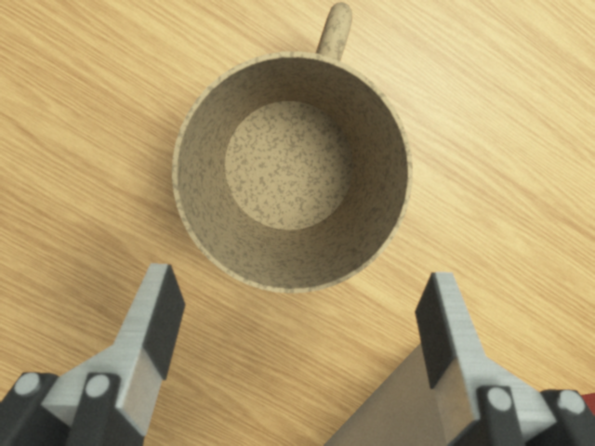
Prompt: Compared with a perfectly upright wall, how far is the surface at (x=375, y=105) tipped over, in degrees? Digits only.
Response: 2

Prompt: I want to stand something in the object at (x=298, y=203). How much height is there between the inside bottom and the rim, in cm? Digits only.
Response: 8.0

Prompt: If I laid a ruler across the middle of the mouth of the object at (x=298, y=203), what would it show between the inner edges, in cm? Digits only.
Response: 9.0

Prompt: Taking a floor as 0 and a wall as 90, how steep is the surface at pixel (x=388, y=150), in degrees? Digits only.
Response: 86

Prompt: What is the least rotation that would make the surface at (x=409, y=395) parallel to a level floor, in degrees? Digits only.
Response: 90

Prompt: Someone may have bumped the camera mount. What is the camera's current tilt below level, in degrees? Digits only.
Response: 78

